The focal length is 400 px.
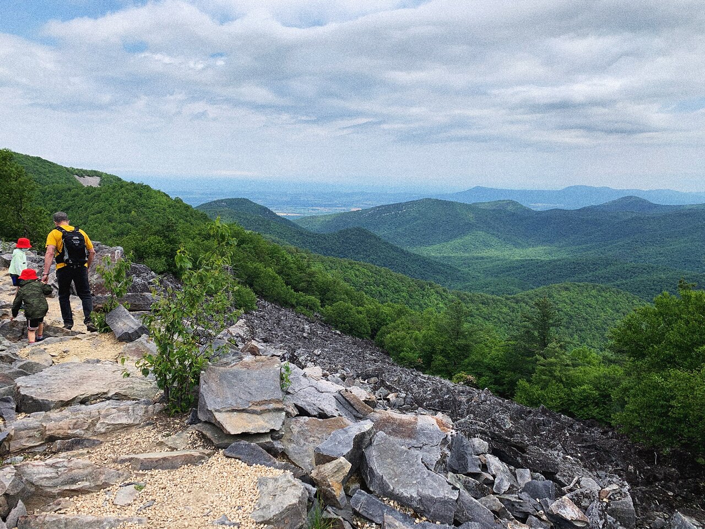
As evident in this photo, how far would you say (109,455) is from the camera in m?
6.30

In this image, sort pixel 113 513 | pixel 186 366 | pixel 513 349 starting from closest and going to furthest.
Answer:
pixel 113 513, pixel 186 366, pixel 513 349

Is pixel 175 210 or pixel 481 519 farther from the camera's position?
pixel 175 210

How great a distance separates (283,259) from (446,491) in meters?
40.0

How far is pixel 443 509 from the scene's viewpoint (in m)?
5.93

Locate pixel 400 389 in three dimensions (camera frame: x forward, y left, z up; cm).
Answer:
(1538, -185, -479)

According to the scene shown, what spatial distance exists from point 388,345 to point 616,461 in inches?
939

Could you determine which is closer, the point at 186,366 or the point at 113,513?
the point at 113,513

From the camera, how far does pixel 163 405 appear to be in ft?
25.1

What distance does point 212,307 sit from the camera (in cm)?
753

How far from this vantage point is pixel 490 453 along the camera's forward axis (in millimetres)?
9203

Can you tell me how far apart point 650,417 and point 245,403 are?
13.4m

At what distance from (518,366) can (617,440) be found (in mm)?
16997

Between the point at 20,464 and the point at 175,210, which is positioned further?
the point at 175,210

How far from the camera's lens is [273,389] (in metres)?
7.52

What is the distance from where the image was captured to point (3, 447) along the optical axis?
6043 millimetres

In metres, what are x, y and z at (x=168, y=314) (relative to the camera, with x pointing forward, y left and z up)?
(7.28, 3.34, -0.92)

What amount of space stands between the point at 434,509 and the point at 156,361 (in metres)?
5.25

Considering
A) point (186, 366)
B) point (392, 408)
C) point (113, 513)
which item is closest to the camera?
point (113, 513)

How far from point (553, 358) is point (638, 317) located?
761cm

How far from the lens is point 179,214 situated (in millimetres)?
59656

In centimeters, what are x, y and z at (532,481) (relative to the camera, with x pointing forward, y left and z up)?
(818, -367, -443)

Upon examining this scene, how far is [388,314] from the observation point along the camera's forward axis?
44.9m
